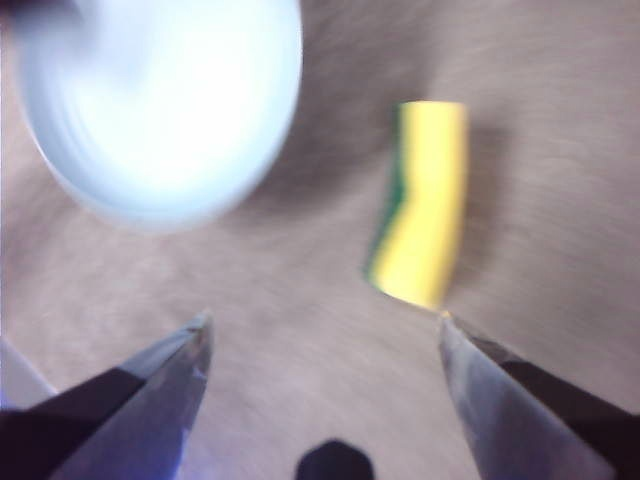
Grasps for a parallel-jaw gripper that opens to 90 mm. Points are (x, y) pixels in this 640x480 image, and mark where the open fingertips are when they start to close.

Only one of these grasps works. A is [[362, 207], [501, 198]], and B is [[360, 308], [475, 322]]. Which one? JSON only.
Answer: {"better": "A", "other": "off_balance"}

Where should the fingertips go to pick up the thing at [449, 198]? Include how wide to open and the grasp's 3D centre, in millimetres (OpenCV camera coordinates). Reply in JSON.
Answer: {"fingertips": [[374, 214], [483, 215]], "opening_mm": 61, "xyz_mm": [55, -14, 253]}

